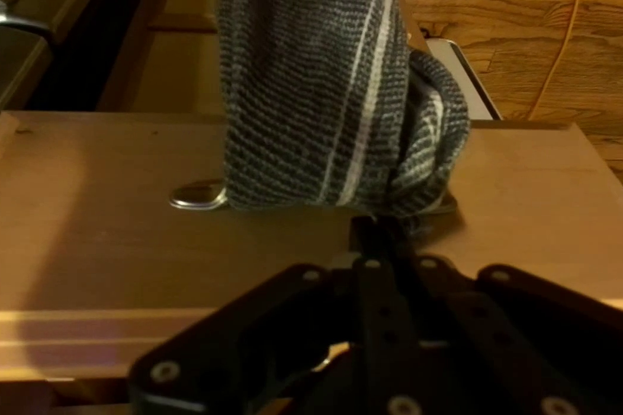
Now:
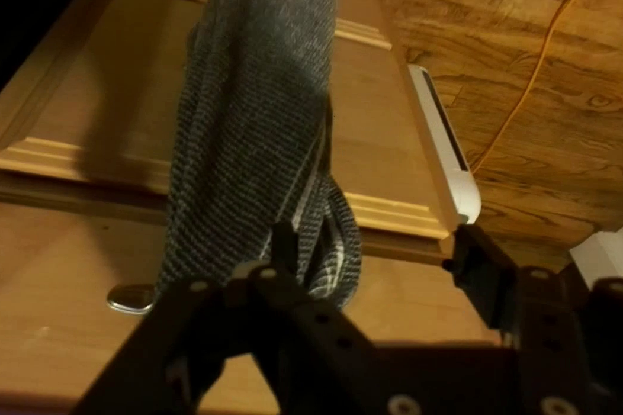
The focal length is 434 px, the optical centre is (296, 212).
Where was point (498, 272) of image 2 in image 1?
on the gripper
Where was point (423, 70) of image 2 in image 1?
[450, 42]
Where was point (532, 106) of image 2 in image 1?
[575, 56]
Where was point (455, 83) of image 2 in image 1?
[487, 48]
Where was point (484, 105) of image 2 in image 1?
[522, 64]
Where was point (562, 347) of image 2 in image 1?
on the gripper
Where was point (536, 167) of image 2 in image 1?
[589, 116]
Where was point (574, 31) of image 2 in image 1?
out of view
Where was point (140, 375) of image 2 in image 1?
on the gripper
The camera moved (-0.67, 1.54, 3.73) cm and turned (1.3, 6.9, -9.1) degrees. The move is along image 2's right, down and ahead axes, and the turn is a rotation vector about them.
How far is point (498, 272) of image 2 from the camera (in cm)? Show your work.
Match in image 1: it moves with the camera, so can't triangulate
Estimated depth ≈ 13.9 cm
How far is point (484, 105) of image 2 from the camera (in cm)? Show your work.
Match in image 1: (522, 64)
Lens distortion: small
Without the rotation = (522, 64) rotated by (-1.3, -6.9, 9.1) degrees = (476, 114)
Disparity in y = 114 − 105 = 9 px, too small to triangulate
Estimated depth ≈ 119.2 cm
